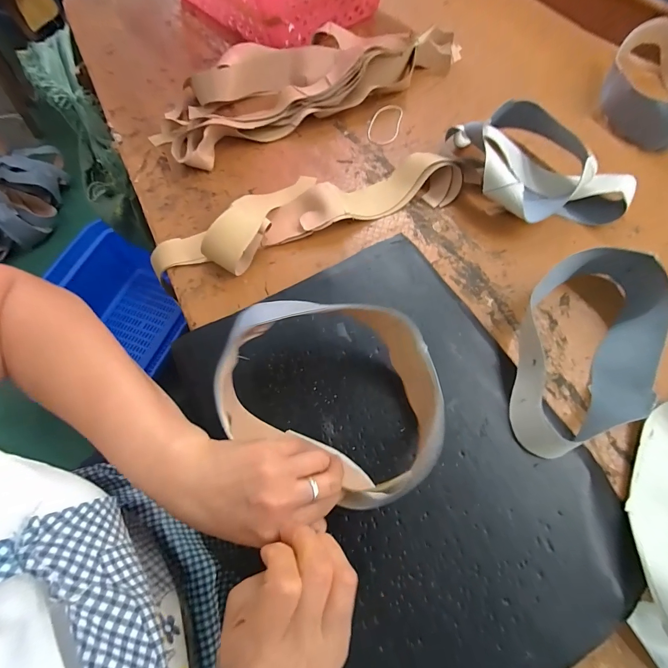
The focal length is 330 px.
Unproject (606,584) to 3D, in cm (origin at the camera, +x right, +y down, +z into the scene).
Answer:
(22.5, 20.7, 27.0)

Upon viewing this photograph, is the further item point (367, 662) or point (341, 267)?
point (341, 267)

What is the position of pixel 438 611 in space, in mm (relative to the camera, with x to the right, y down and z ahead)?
(85, 226, 267)

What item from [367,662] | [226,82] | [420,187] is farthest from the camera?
[226,82]

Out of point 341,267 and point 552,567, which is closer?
point 552,567

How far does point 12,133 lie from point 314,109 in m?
1.73

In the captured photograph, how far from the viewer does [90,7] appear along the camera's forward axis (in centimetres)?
69.1

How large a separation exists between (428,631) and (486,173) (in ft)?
1.56

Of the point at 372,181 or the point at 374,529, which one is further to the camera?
the point at 372,181

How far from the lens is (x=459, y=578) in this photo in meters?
0.28

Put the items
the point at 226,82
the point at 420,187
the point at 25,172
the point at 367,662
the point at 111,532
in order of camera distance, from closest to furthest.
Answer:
the point at 111,532 → the point at 367,662 → the point at 420,187 → the point at 226,82 → the point at 25,172

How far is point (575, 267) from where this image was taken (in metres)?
0.40

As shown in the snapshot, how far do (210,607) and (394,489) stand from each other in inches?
8.36

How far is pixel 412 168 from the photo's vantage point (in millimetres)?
471

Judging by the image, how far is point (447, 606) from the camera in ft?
0.88

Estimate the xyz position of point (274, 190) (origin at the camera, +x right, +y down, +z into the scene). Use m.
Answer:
(-0.086, -0.206, 0.485)

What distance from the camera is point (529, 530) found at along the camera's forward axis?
0.951 ft

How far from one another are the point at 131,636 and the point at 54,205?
5.367ft

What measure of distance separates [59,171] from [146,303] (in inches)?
27.14

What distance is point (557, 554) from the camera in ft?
0.92

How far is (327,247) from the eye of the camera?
1.450 ft

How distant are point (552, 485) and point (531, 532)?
47 mm

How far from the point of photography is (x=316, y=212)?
1.458 feet
